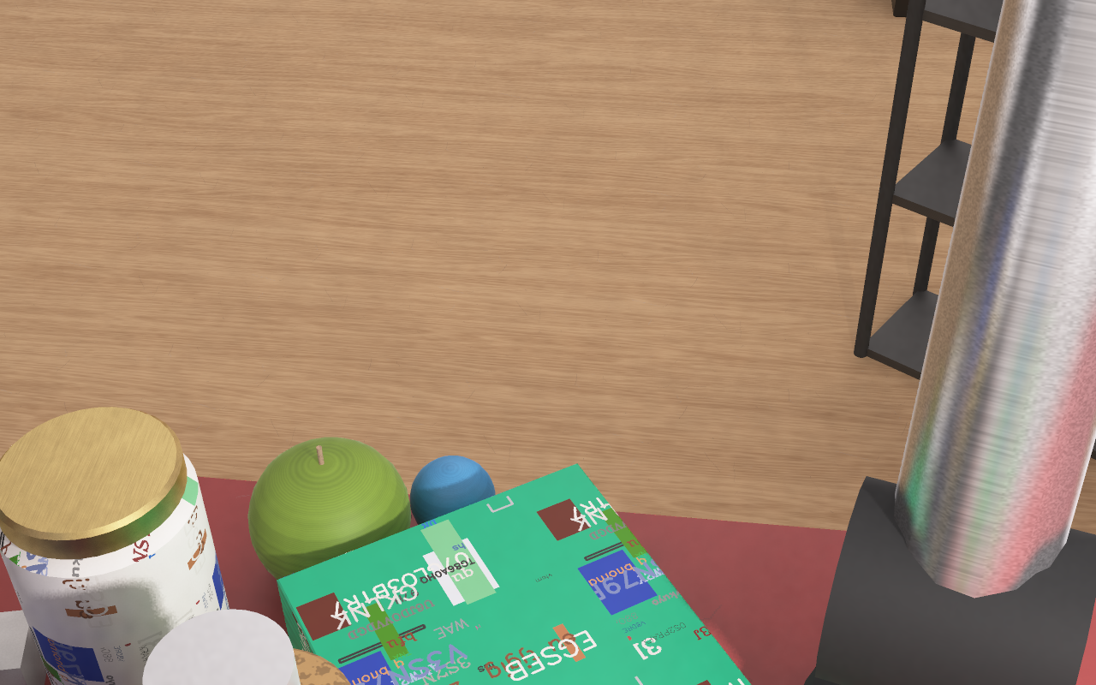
The scene depth at the jar at pixel (104, 542) is 21.8 inches.
From where the picture was taken, the ball at pixel (448, 487) is about 27.1 inches away.
The range from the camera to the spot at pixel (306, 223) is 92.3 inches.
The distance from the ball at pixel (448, 487) to the spot at pixel (26, 50) is 96.4 inches.
Measured from the camera, the closer of the spot at pixel (397, 17) and the spot at pixel (863, 674) is the spot at pixel (863, 674).
The distance of the spot at pixel (397, 17) from the jar at pixel (104, 542) is about 97.6 inches.
The depth of the spot at pixel (983, 528) is 19.1 inches.
Comparing the spot at pixel (176, 402) and the spot at pixel (26, 50), the more distant object is the spot at pixel (26, 50).
